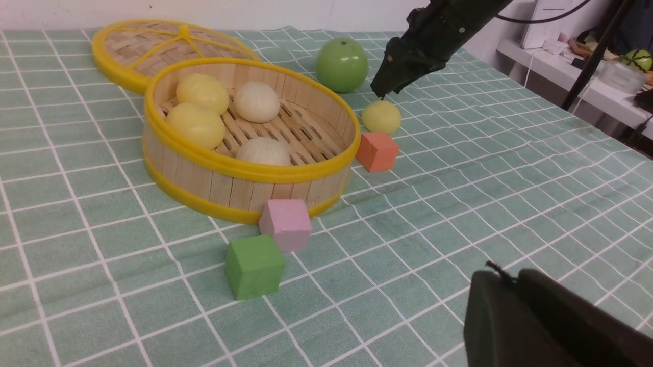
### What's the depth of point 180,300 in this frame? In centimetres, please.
34.2 centimetres

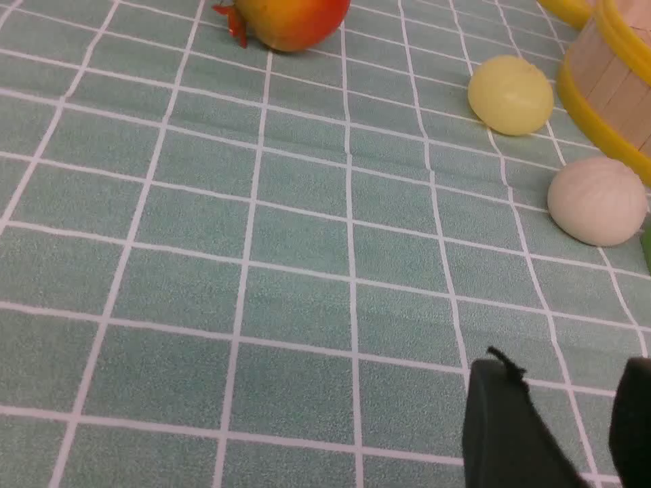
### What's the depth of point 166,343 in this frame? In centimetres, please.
22.3 centimetres

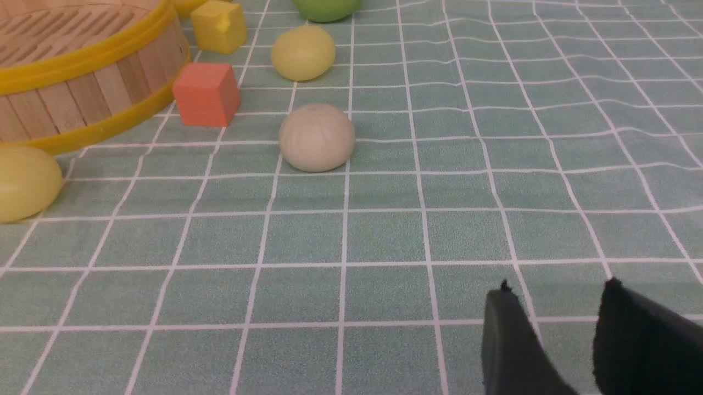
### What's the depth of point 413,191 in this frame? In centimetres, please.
31.0 centimetres

